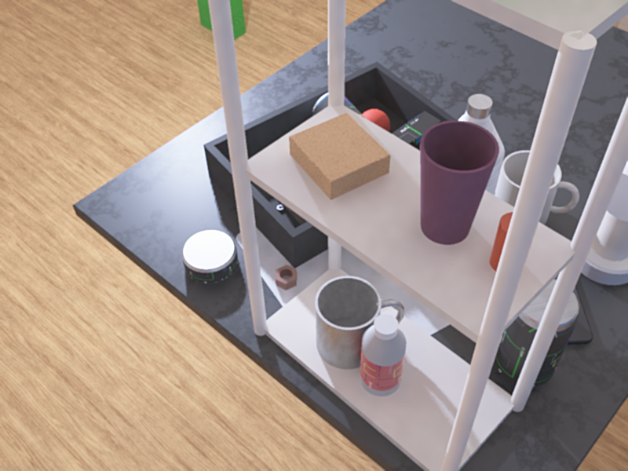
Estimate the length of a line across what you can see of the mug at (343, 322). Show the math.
Physical size ~ 12.1 cm
Endpoints: (318, 351), (375, 288)
Apparent size = sqrt((375 - 318)**2 + (351 - 288)**2) = 85 px
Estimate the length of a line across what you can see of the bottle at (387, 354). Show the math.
Physical size ~ 5.4 cm
Endpoints: (361, 353), (404, 356)
Apparent size = sqrt((404 - 361)**2 + (356 - 353)**2) = 43 px
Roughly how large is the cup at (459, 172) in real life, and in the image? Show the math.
Physical size ~ 12.2 cm
Endpoints: (459, 121), (459, 242)
Apparent size = 242 - 121 = 121 px
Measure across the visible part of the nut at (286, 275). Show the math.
Physical size ~ 3.9 cm
Endpoints: (286, 265), (286, 290)
Apparent size = 290 - 265 = 25 px
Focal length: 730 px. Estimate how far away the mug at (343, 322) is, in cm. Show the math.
Depth = focal length * physical size / apparent size = 730 * 12.1 / 85 = 103.9 cm
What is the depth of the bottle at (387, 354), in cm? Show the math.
Depth = focal length * physical size / apparent size = 730 * 5.4 / 43 = 91.7 cm
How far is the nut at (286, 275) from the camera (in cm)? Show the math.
Depth = focal length * physical size / apparent size = 730 * 3.9 / 25 = 113.9 cm
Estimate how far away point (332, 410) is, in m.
0.980
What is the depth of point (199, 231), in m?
1.195
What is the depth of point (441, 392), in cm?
98.1
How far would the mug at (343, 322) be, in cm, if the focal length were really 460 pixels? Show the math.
Depth = focal length * physical size / apparent size = 460 * 12.1 / 85 = 65.5 cm
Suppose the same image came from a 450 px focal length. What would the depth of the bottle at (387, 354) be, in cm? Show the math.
Depth = focal length * physical size / apparent size = 450 * 5.4 / 43 = 56.5 cm
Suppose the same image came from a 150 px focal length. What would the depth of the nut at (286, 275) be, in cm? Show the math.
Depth = focal length * physical size / apparent size = 150 * 3.9 / 25 = 23.4 cm
